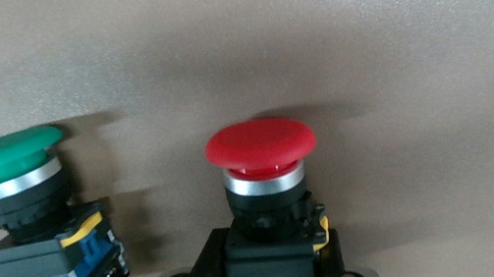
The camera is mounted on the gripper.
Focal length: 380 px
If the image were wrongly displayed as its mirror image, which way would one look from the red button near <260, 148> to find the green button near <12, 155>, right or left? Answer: right
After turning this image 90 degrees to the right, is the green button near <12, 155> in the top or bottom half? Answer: top
